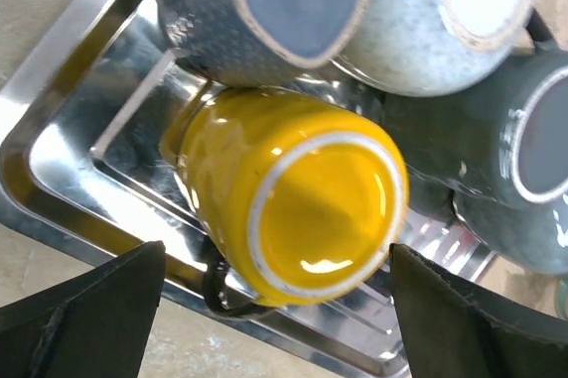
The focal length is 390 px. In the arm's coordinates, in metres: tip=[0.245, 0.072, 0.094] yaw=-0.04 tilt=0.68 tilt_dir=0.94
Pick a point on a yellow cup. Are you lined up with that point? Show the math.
Yellow cup: pixel (294, 181)
Where the gripper would land if lowered straight down: (276, 248)
Offset right in the image ≈ 0.006 m
Offset up in the image ≈ 0.026 m
Image right, in the arm's axes = (cos(yaw), sin(yaw)) = (cos(-0.04), sin(-0.04)) = (0.999, -0.040)
Image up, in the arm's axes = (-sin(yaw), cos(yaw)) = (0.040, 0.999)
Move = offset right × image right + offset up × image up = 0.006 × (0.999, -0.040) + 0.026 × (0.040, 0.999) = (0.007, 0.026) m
Goal = tip + move = (0.245, 0.072) + (0.007, 0.026) = (0.252, 0.098) m
Distance to move = √(0.007² + 0.026²) = 0.027 m
Lined up (within 0.02 m)? 0.027 ≥ 0.02, so no
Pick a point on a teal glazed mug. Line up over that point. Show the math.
Teal glazed mug: pixel (510, 141)
Where the gripper would land if lowered straight down: (276, 248)
Offset right in the image ≈ 0.116 m
Offset up in the image ≈ 0.035 m
Image right, in the arm's axes = (cos(yaw), sin(yaw)) = (cos(-0.04), sin(-0.04)) = (0.999, -0.040)
Image up, in the arm's axes = (-sin(yaw), cos(yaw)) = (0.040, 0.999)
Move = offset right × image right + offset up × image up = 0.116 × (0.999, -0.040) + 0.035 × (0.040, 0.999) = (0.117, 0.030) m
Goal = tip + move = (0.245, 0.072) + (0.117, 0.030) = (0.362, 0.102) m
Distance to move = √(0.117² + 0.030²) = 0.121 m
Lined up before the move (within 0.02 m)? 0.121 ≥ 0.02, so no
